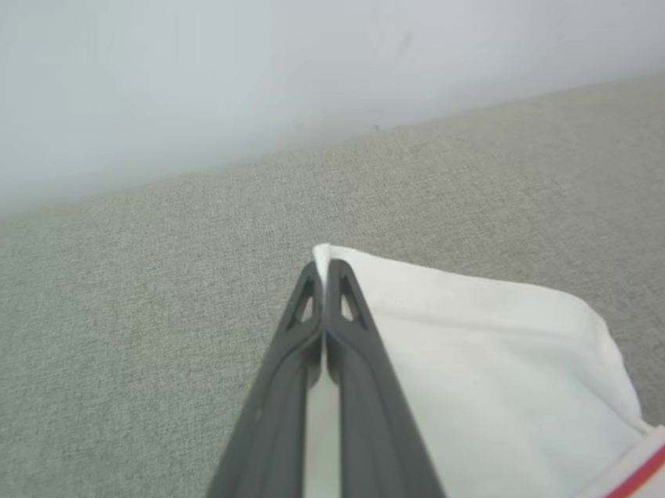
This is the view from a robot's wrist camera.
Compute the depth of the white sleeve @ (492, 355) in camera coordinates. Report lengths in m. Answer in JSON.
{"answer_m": 0.153}
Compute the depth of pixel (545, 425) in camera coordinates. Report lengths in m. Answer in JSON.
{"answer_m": 0.137}
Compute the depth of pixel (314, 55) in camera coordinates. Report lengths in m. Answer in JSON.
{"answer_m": 0.365}
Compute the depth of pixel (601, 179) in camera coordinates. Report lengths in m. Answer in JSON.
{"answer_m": 0.219}
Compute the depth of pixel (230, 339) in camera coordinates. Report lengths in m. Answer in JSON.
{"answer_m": 0.167}
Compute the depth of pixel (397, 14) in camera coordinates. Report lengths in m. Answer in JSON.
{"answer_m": 0.357}
